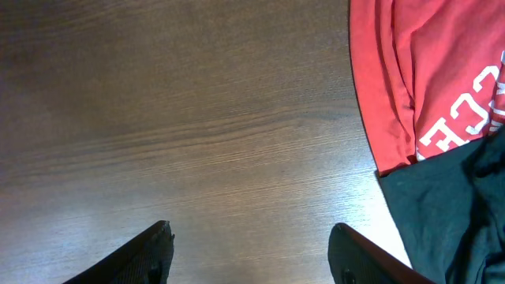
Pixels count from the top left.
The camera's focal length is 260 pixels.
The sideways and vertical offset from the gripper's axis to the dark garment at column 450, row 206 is 25 centimeters right and 13 centimeters down.
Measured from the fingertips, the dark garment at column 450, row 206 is 34 centimeters away.
